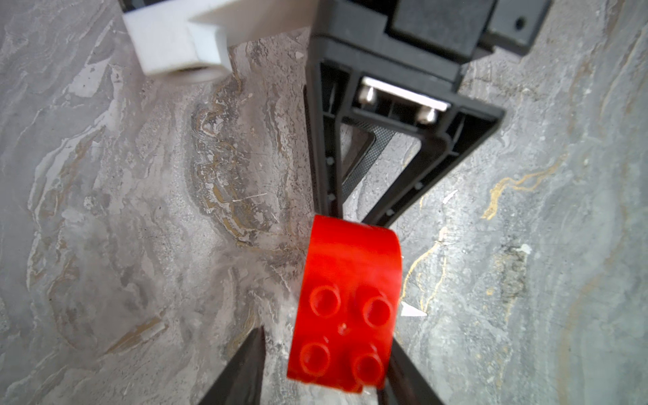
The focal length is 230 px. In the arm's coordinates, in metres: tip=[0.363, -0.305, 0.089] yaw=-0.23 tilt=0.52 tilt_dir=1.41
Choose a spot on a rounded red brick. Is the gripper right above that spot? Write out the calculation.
Rounded red brick: pixel (345, 301)
Spot straight below the gripper: (318, 335)
Error right in the image ≈ 0.010 m
Error up in the image ≈ 0.021 m
Image right, in the arm's axes = (cos(yaw), sin(yaw)) = (cos(-0.23), sin(-0.23)) = (0.974, -0.228)
Image up, in the arm's axes = (-sin(yaw), cos(yaw)) = (0.228, 0.974)
Move = error right × image right + error up × image up = 0.010 × (0.974, -0.228) + 0.021 × (0.228, 0.974) = (0.015, 0.018) m
New position = tip + move = (0.363, -0.305) + (0.015, 0.018) = (0.378, -0.287) m
Length of the move = √(0.015² + 0.018²) = 0.023 m
Lined up (within 0.02 m)? 0.023 ≥ 0.02, so no
